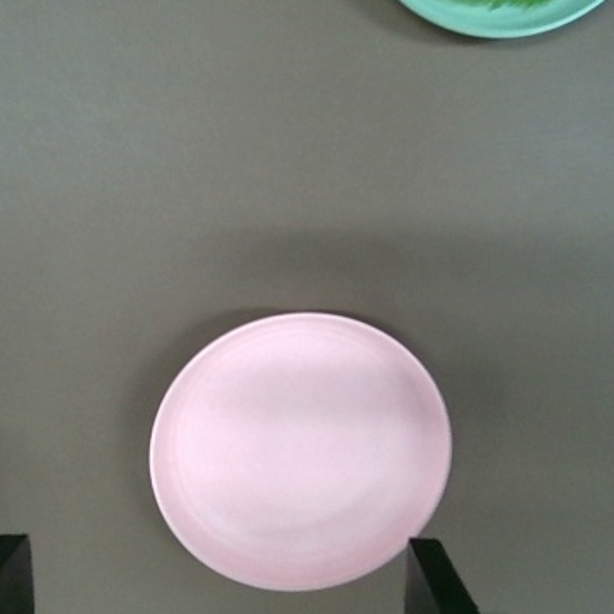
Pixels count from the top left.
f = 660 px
(1) Verify: width of the pink plate at (301, 434) > 40 cm? Return a boolean.
Solution: False
(2) If I'm looking through this camera, how far away is the pink plate at (301, 434)? Measure in centimeters.
Solution: 45.5
